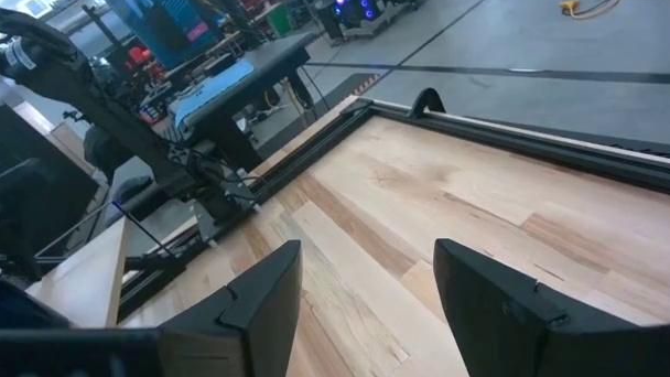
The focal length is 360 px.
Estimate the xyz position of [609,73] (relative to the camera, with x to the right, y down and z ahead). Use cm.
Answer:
(144.8, -60.7, 186.8)

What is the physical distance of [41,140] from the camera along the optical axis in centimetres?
403.1

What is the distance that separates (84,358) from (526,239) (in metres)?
0.40

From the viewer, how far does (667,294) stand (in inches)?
10.58

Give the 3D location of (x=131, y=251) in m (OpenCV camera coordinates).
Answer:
(-0.388, 0.121, 0.674)

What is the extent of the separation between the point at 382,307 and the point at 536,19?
3134 millimetres

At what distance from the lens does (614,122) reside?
1.60 m

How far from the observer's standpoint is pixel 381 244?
1.522 ft

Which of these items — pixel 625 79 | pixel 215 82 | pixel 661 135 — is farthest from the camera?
pixel 625 79

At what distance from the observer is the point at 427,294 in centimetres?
37.4

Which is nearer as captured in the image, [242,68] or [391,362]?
[391,362]

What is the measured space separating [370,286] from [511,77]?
7.667ft

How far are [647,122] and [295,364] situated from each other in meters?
1.84

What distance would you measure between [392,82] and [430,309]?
10.171 ft

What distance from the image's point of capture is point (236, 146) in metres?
1.03

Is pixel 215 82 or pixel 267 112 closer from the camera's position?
pixel 215 82

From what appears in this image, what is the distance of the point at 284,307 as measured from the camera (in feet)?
0.27

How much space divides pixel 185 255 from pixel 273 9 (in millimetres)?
5711

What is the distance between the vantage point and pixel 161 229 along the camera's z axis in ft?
2.85

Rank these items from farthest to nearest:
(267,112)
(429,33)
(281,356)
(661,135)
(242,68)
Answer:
(267,112)
(429,33)
(661,135)
(242,68)
(281,356)

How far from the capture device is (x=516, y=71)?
233.6 centimetres

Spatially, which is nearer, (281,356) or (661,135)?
(281,356)

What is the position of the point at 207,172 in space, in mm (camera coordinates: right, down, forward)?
(-230, -29, 644)
